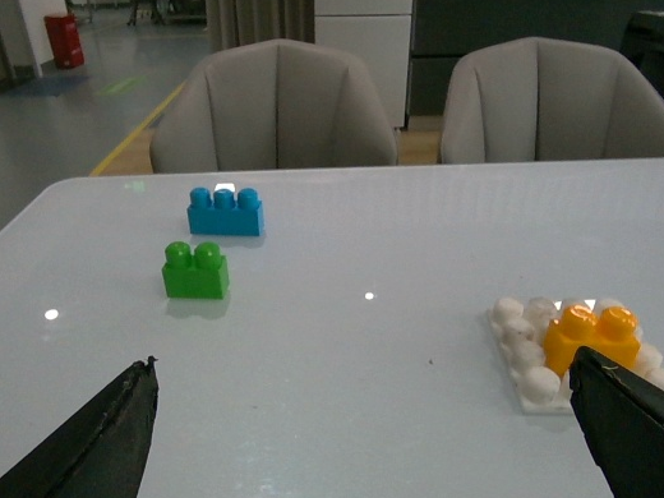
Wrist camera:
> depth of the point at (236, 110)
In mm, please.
Seen from the camera, the point at (236, 110) lies at a depth of 1035 mm.
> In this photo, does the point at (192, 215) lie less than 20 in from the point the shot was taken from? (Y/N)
N
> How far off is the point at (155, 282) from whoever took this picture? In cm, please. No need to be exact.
The z-distance from the camera to the point at (155, 282) is 58 cm.
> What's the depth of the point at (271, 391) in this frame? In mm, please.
Relative to the camera, the point at (271, 391) sits at a depth of 440 mm.
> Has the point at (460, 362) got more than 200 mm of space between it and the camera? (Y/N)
Y
